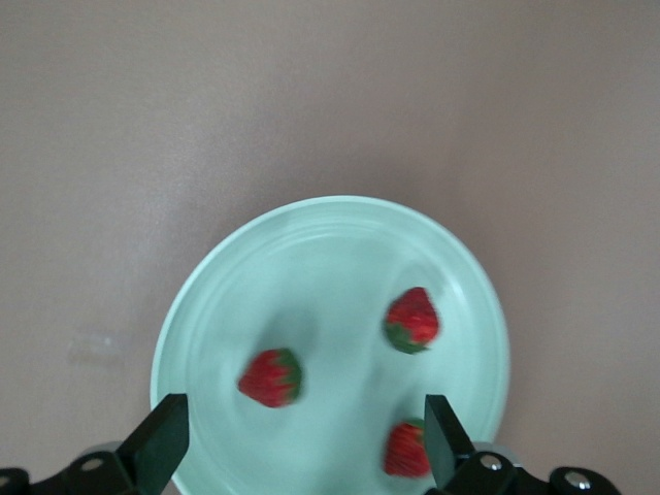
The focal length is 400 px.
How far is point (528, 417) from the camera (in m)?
0.272
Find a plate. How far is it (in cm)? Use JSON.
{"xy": [305, 278], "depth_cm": 23.1}
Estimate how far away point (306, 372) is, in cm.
23.3
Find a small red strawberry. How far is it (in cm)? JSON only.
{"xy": [406, 459], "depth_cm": 23.0}
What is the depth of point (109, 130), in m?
0.209
